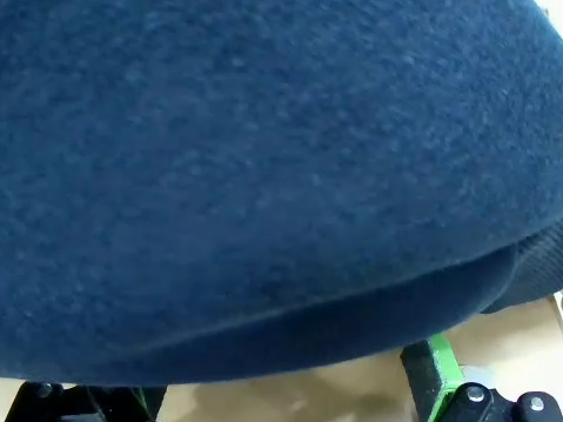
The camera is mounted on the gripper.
depth from camera for the spot at x=102, y=38
Give it in inches. No need to be exact. Answer in JSON.
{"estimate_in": 2}
Under 4 in from the camera, the spot at x=194, y=279? Answer in JSON.
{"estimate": true}
Camera-to-spot at x=132, y=145 range (inches)? No need to be exact. Answer in JSON.
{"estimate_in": 2}
